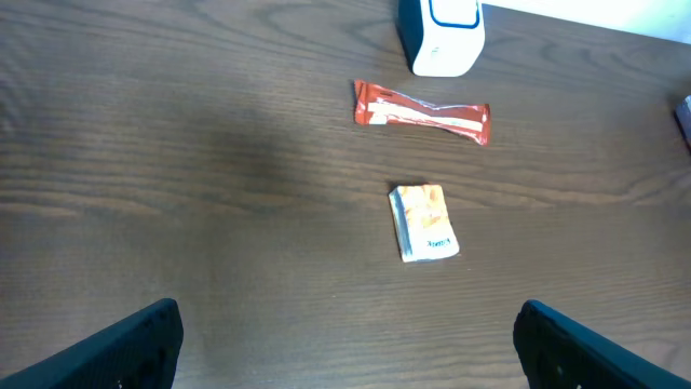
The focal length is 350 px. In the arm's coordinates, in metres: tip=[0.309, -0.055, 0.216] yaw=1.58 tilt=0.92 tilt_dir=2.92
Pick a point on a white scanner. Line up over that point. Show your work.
White scanner: pixel (439, 23)
Going straight down, the gripper lands at: (267, 343)
Error right in the picture: about 0.153 m
Error up in the picture: about 0.341 m
Picture right, in the arm's axes = (cos(yaw), sin(yaw)) = (cos(1.58), sin(1.58)) = (-0.009, 1.000)
Picture up, in the arm's axes = (-sin(yaw), cos(yaw)) = (-1.000, -0.009)
Move = error right * picture right + error up * picture up = 0.153 * (-0.009, 1.000) + 0.341 * (-1.000, -0.009) = (-0.342, 0.150) m
Target = tip + move = (0.309, -0.055) + (-0.342, 0.150) = (-0.033, 0.095) m
Length of the move = sqrt((-0.342)^2 + 0.150^2) = 0.373 m
Lined up before the move (within 0.02 m)? 0.373 >= 0.02, so no
